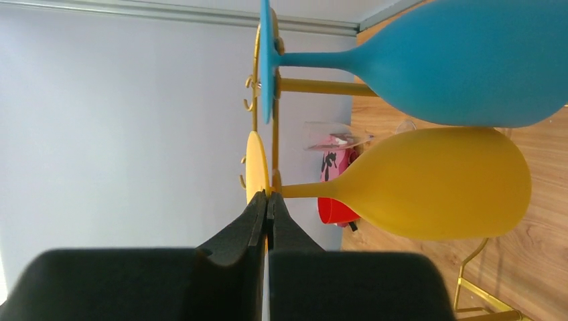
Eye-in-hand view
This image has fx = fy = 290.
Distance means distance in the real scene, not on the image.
(1) Point column 407, row 160 and point column 502, row 107: distance?
Solution: 6 cm
(2) How far is point column 502, row 107 from where the picture was taken?
Solution: 15 cm
(3) How far does point column 459, row 305 lie from the point of view of this shot?
Solution: 44 cm
(4) How far off is point column 427, row 87 from point column 130, row 104?
Solution: 76 cm
